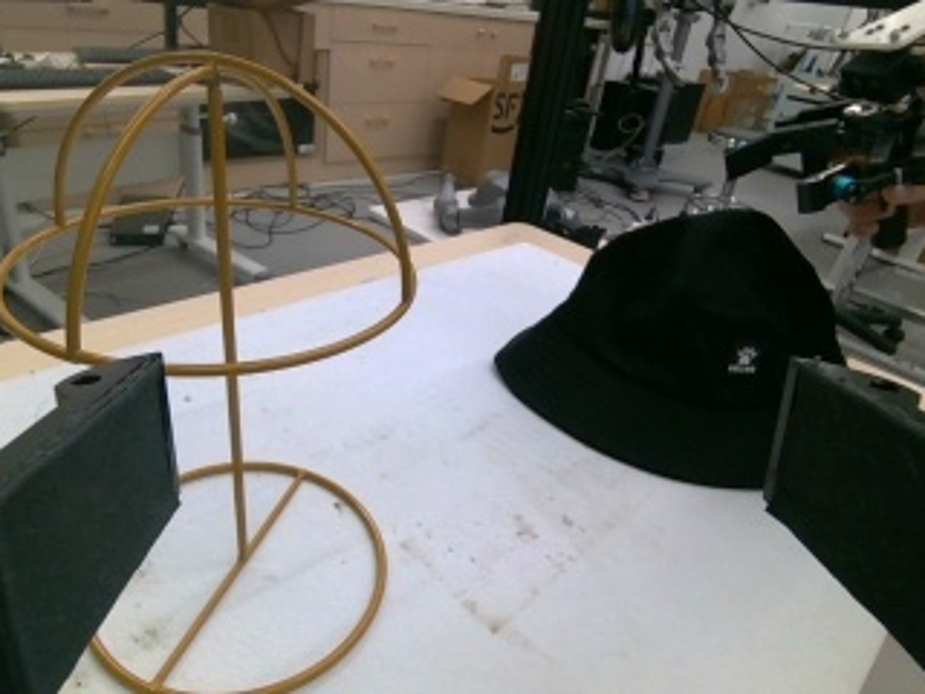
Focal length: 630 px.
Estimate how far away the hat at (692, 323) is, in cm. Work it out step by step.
Actual span ≈ 21.8 cm
Edge pixels: (608, 452), (763, 215)
Apparent span = sqrt((763 - 608)^2 + (452 - 215)^2) = 283 px
Depth = focal length * actual span / apparent span = 630 * 21.8 / 283 = 48.5 cm
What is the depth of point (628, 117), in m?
3.670
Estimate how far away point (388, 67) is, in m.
3.094
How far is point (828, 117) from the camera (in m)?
0.465
